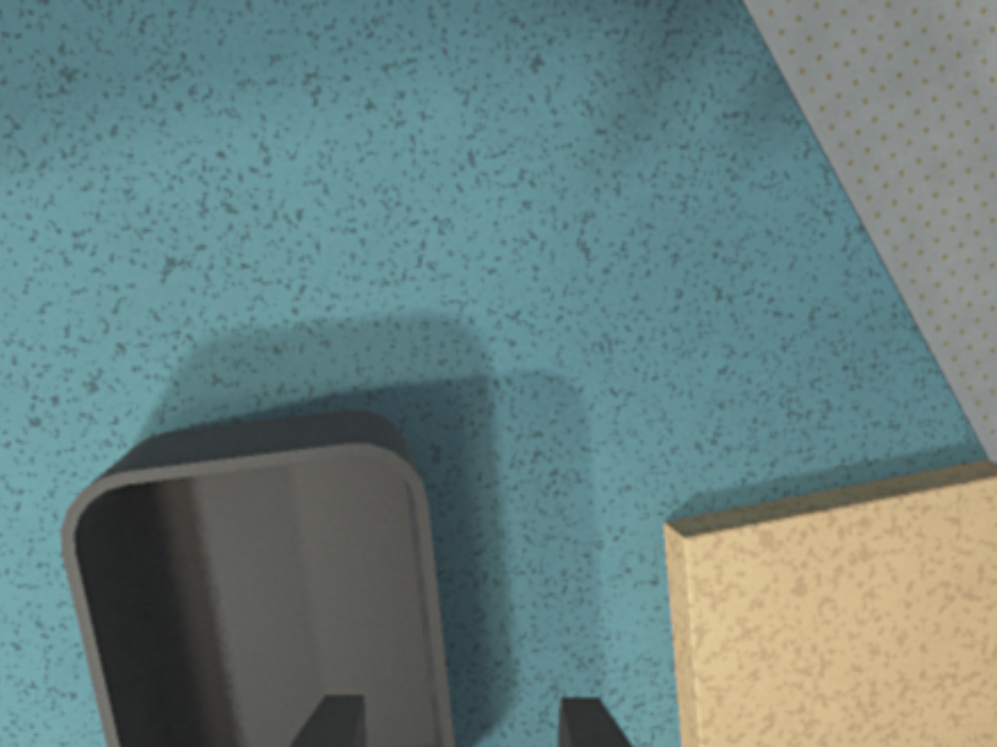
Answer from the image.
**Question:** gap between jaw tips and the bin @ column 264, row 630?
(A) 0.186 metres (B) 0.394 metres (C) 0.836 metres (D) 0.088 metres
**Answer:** A

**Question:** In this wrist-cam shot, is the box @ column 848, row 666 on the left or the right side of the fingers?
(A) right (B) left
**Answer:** A

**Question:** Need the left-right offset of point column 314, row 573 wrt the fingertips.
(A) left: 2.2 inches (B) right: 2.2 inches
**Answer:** A

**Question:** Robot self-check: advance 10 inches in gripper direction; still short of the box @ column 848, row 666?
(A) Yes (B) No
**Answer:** B

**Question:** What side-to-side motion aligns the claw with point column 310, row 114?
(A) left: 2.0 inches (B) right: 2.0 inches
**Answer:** A

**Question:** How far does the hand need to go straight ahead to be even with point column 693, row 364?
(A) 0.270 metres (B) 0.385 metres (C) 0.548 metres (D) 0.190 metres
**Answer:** D

